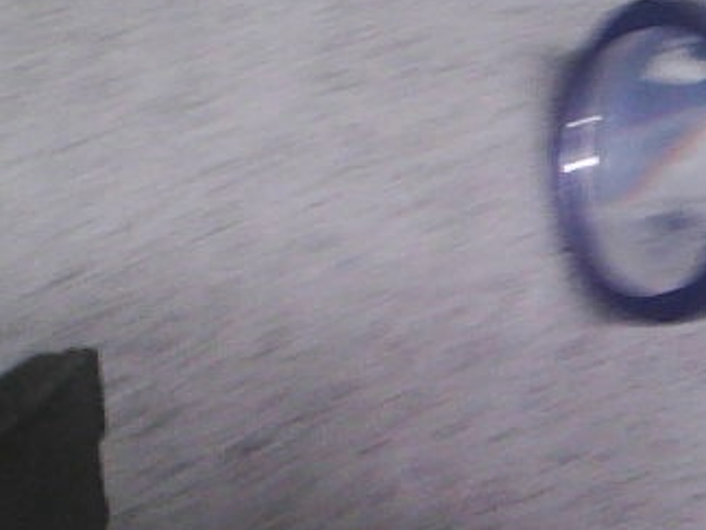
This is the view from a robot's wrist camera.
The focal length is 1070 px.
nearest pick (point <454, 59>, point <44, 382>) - point <44, 382>
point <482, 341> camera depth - 26.4 cm
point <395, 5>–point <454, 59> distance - 2.2 cm
